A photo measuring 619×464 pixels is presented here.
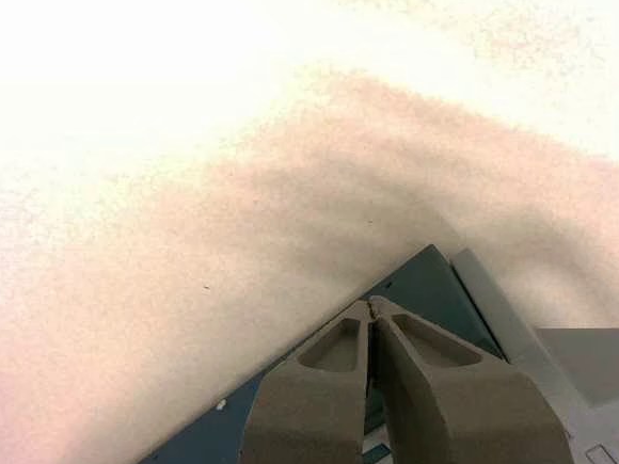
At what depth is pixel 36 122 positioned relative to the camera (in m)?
0.191

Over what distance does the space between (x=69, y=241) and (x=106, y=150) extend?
0.047 meters

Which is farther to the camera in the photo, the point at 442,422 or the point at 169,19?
the point at 169,19

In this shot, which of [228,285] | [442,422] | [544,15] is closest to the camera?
[442,422]

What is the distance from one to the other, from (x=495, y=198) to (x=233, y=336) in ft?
0.446

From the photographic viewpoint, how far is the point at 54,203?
7.99 inches

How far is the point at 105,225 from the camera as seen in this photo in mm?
205

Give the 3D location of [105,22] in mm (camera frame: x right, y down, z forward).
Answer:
(-76, -79, 176)

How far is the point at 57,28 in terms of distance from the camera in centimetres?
17.8

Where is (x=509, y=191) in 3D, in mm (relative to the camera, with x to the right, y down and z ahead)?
(85, -17, 186)

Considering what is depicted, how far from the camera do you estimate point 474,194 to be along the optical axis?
0.617 ft

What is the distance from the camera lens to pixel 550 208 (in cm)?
18.8

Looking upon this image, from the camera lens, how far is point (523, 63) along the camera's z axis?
170 millimetres

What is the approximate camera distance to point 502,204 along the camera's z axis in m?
0.189

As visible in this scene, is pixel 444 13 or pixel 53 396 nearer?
pixel 444 13

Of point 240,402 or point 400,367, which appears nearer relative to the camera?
point 400,367

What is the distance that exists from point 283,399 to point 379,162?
0.129 m

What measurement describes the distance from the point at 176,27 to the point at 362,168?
0.292ft

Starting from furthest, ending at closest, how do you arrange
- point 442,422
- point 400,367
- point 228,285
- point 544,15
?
point 228,285 → point 544,15 → point 400,367 → point 442,422

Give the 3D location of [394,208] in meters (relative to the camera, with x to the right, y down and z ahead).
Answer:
(0.037, -0.010, 0.192)

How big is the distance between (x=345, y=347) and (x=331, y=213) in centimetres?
10.2

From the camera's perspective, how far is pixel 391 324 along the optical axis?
110 mm
